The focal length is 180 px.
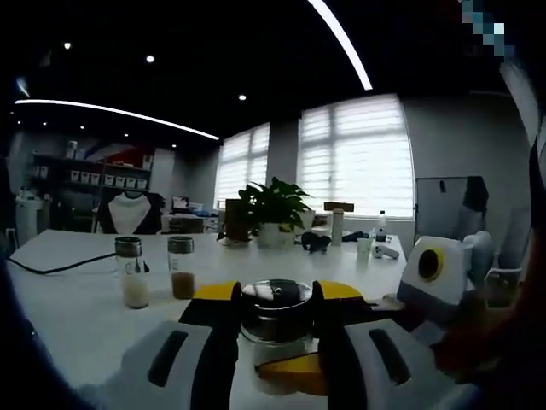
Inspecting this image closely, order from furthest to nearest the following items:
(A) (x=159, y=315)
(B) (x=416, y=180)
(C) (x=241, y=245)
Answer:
(B) (x=416, y=180) → (C) (x=241, y=245) → (A) (x=159, y=315)

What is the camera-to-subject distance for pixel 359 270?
0.539m

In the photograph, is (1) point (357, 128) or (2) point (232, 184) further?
(2) point (232, 184)

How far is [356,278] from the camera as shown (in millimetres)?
460

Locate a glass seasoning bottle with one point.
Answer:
(275, 323)

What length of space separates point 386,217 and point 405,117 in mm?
1336

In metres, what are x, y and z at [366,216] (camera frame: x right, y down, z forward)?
(1.084, 0.165, 2.032)

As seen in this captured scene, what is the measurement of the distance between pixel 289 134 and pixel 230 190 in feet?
5.821

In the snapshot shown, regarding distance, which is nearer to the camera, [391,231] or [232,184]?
[391,231]

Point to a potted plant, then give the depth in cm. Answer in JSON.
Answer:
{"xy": [273, 209], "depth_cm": 91.1}

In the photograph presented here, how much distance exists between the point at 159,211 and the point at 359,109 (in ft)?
8.809

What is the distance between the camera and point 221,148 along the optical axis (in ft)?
13.773

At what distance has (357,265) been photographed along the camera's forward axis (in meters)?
0.596

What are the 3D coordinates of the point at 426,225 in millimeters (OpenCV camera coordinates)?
(1498, 222, 1348)

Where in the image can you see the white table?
(68,316)

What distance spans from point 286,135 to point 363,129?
4.331ft

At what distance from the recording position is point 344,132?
91.66 inches

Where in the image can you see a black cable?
(53, 270)

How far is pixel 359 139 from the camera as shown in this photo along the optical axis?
218.3cm

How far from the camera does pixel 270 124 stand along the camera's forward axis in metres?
3.216

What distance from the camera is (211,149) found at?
176.51 inches
